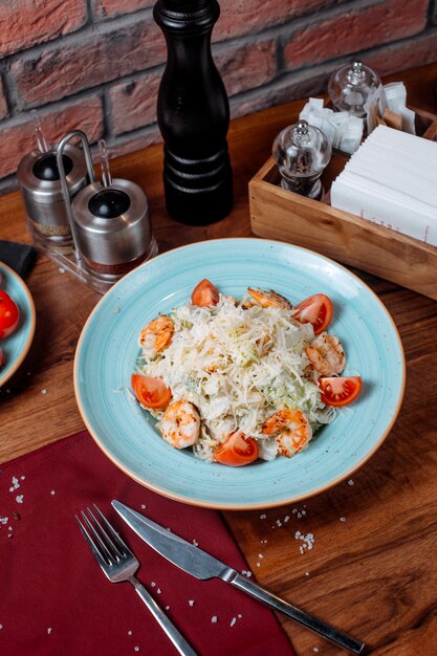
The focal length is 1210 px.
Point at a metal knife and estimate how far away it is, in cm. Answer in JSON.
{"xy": [225, 573], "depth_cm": 92.9}
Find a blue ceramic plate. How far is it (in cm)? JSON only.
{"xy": [235, 277], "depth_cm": 109.4}
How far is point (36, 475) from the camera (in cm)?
99.7
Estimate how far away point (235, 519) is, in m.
0.969
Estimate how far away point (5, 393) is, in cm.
105.5
